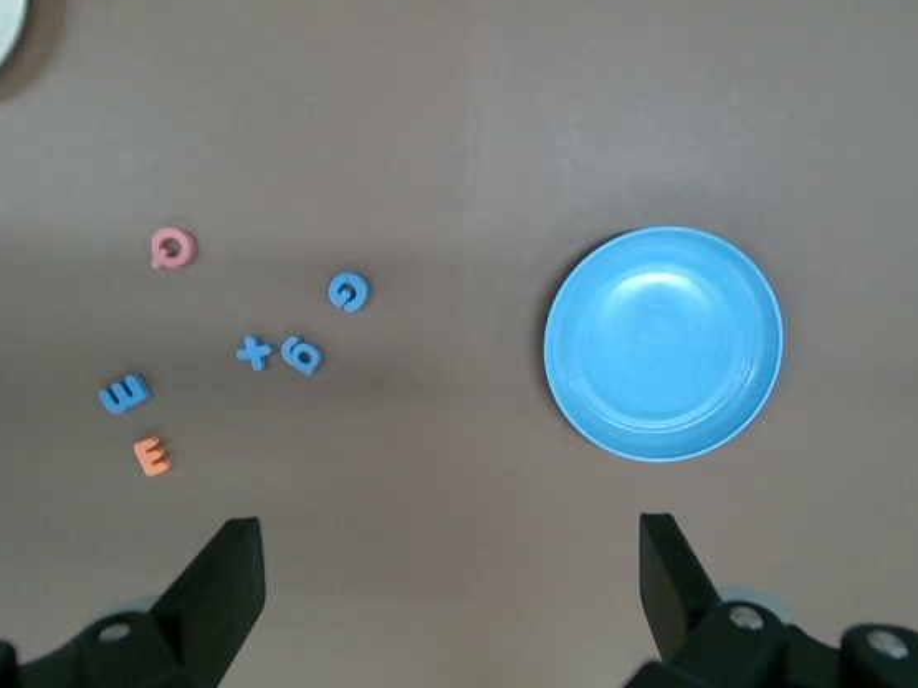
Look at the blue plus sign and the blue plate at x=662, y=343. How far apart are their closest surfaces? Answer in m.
0.231 meters
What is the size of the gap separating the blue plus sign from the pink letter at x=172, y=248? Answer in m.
0.079 meters
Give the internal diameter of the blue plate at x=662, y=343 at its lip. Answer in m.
0.187 meters
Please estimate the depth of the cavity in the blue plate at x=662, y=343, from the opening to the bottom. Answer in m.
0.020 meters
